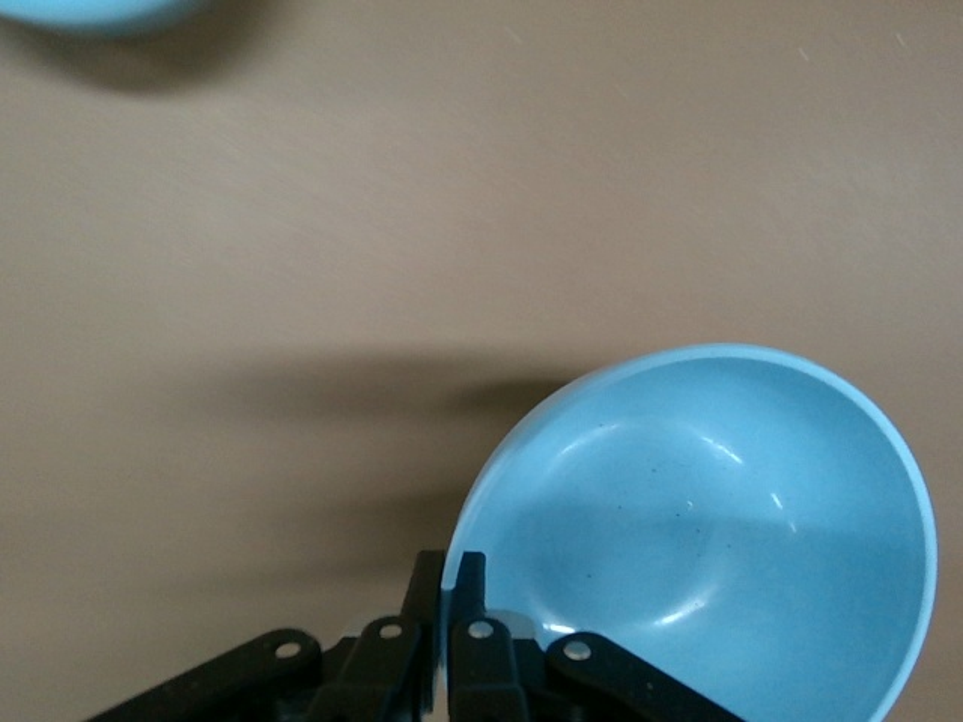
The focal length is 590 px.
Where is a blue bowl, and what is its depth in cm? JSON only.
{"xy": [710, 507], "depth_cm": 17.9}
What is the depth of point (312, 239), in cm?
25.1
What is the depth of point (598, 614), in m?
0.18
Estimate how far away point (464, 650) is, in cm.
11.1
